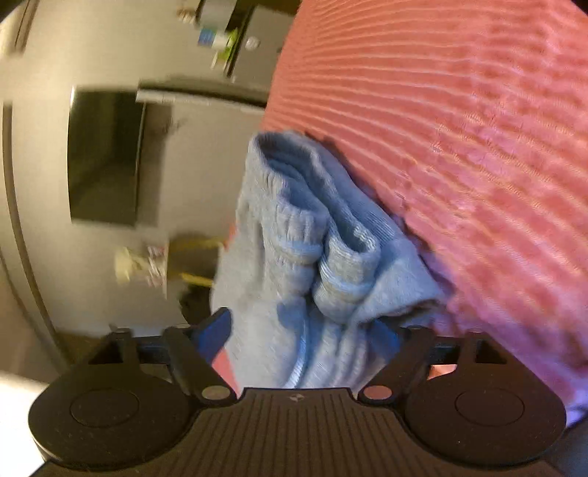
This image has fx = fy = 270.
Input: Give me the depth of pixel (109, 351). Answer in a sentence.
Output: Pixel (109, 351) sits about 7 cm away.
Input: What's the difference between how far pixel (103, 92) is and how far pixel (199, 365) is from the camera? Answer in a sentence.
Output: That's about 104 cm.
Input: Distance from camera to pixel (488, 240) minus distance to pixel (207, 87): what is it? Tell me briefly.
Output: Estimated -110 cm.
